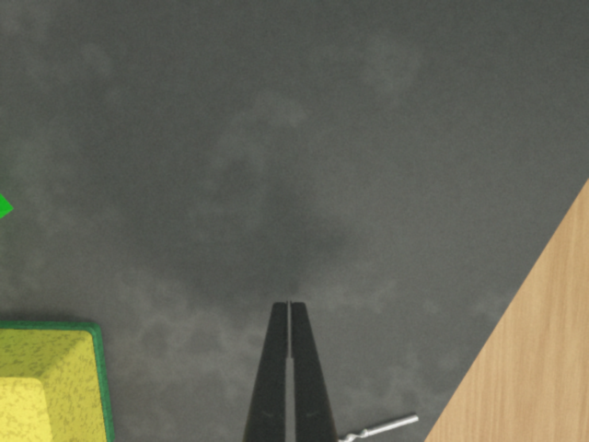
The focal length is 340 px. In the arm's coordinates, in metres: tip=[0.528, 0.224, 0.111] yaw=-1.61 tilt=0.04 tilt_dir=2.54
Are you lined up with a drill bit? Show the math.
Drill bit: at (381, 427)
Spot straight below the gripper: (289, 293)
Offset right in the picture ≈ 0.045 m
Offset up in the picture ≈ -0.071 m
Picture right, in the arm's axes = (cos(yaw), sin(yaw)) = (cos(-1.61), sin(-1.61)) = (-0.039, -0.999)
Picture up, in the arm's axes = (-sin(yaw), cos(yaw)) = (0.999, -0.039)
Move = offset right × picture right + offset up × picture up = 0.045 × (-0.039, -0.999) + (-0.071) × (0.999, -0.039) = (-0.073, -0.042) m
New position = tip + move = (0.528, 0.224) + (-0.073, -0.042) = (0.455, 0.182) m
Distance to move = √((-0.073)² + (-0.042)²) = 0.084 m
Lined up (within 0.02 m)? 0.084 ≥ 0.02, so no
